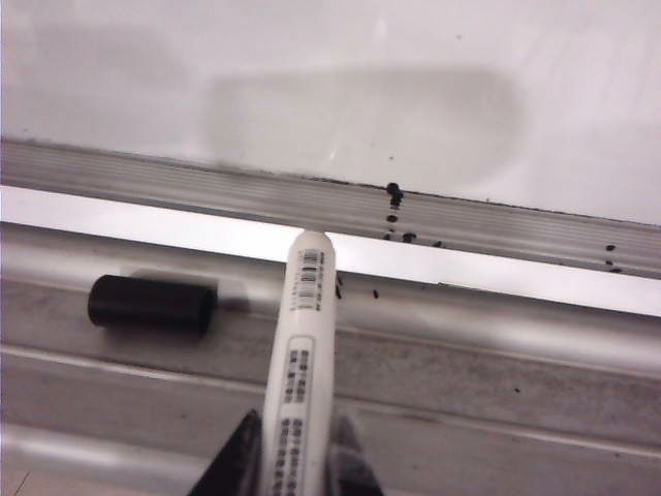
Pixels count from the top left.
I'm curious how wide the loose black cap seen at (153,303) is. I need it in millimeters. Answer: 14 mm
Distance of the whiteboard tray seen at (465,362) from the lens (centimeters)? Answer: 13.9 cm
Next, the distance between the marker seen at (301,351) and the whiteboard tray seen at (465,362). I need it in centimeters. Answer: 5.7 cm
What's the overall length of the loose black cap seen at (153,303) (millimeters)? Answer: 35 mm
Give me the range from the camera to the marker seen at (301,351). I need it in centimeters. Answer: 10.7 cm
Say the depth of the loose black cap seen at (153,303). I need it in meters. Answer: 0.135 m
